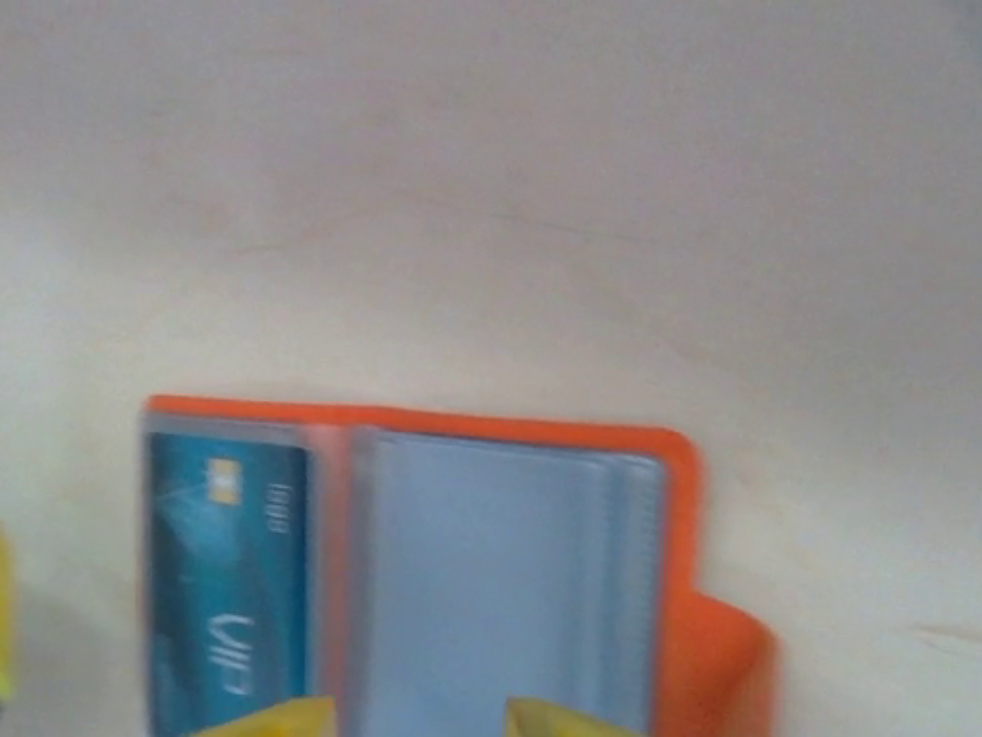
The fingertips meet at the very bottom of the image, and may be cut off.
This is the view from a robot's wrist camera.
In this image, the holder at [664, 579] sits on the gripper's right.
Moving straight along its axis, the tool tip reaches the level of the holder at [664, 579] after 5.2 centimetres.
